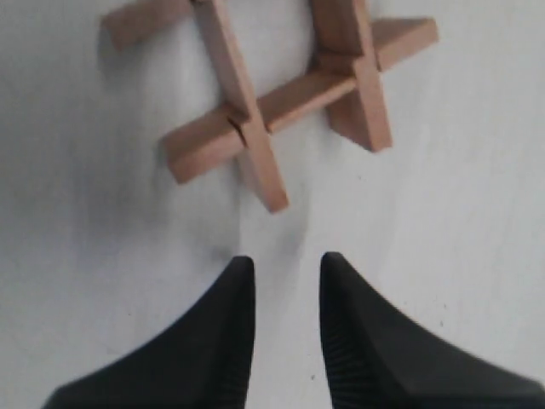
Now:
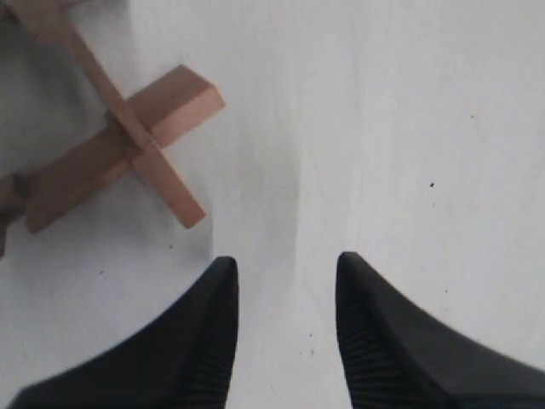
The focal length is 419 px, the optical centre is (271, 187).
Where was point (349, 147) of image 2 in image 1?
[528, 117]
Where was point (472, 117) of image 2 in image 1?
out of view
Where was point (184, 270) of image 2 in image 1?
[363, 202]
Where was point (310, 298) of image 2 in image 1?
[454, 263]
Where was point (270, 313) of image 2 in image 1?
[417, 268]
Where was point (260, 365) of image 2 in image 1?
hidden
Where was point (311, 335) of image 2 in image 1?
[444, 302]
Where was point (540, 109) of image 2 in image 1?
out of view
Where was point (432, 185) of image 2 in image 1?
out of view
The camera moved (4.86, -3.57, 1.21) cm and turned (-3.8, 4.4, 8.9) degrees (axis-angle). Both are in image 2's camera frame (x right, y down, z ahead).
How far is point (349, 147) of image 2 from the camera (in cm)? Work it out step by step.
Match in image 1: (528, 117)
Lens distortion: small
Without the rotation = (528, 117) rotated by (3.8, -4.4, -8.9) degrees = (474, 56)
Shift in x = 474 - 349 = 125 px
Pixels from centre = 474 - 271 = 203 px
Depth = (focal length * move right - pixels from centre * move ahead) / shift = (419 * 4.86 - 203 * 1.21) / 125 = (2036.34 - 245.63) / 125 = 1790.71 / 125 = 14.3 cm
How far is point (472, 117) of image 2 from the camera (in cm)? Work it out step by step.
Match in image 1: out of view, so can't triangulate
Depth ≈ 16.9 cm
